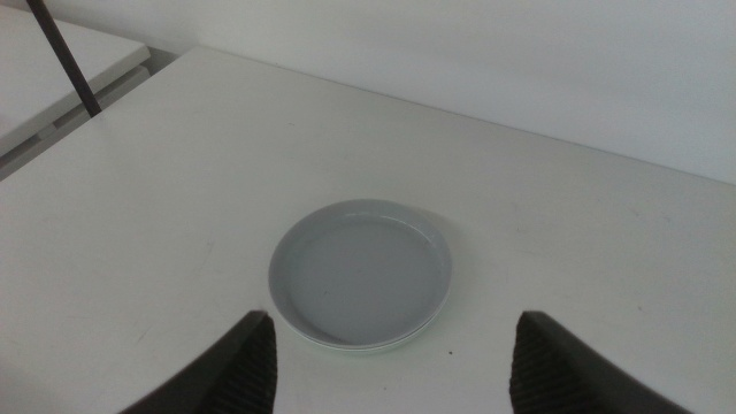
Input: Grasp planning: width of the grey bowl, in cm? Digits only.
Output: 18.2
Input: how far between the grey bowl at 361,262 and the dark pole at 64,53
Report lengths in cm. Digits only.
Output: 51.9
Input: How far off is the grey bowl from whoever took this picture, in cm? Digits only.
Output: 54.8
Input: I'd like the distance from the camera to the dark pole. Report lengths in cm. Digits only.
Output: 71.9
